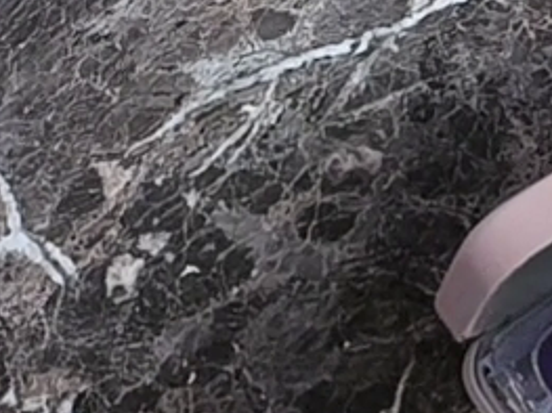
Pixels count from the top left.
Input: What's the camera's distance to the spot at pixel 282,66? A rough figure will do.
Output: It's about 0.27 m away.
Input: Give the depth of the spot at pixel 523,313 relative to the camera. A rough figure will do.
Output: It's about 0.21 m away.
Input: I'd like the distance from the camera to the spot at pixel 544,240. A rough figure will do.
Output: 0.15 m or so.
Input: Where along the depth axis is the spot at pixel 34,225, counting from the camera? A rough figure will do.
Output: About 0.24 m.
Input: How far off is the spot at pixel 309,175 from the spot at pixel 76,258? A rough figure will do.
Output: About 0.09 m apart.
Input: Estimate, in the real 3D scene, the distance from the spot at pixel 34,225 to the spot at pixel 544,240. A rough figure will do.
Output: Straight line: 0.17 m.
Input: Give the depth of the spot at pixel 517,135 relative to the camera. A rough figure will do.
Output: Close to 0.26 m.
